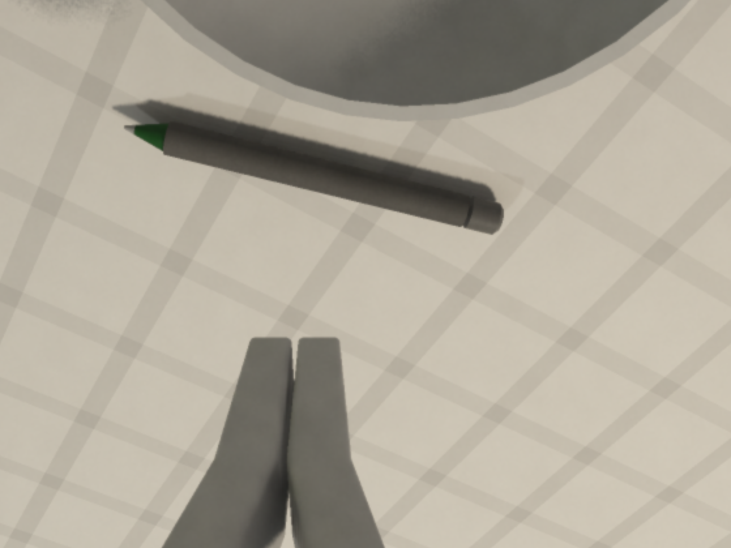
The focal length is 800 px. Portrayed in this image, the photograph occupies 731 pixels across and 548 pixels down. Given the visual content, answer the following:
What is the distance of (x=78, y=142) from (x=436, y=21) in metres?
0.086

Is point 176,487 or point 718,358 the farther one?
point 176,487

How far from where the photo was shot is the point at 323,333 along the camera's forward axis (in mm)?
213

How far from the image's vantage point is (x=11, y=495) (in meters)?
0.256

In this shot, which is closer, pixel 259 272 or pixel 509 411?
pixel 259 272

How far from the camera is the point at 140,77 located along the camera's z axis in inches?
6.79

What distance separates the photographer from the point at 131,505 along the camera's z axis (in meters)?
0.258

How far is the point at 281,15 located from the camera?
14.8 centimetres

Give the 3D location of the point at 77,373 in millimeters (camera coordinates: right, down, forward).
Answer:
(-80, 28, 224)

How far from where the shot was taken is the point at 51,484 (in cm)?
25.3

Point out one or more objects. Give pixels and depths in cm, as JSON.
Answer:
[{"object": "pen", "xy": [321, 175], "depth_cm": 17.7}]

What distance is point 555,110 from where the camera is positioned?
174mm

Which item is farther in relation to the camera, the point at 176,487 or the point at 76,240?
the point at 176,487

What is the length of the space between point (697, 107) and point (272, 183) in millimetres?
95

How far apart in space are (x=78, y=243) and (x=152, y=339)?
1.32 inches

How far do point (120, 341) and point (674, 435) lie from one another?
15.9 centimetres

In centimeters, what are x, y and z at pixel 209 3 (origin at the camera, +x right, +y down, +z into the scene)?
(-2.7, -4.8, 14.2)

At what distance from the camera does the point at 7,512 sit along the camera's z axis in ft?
0.858
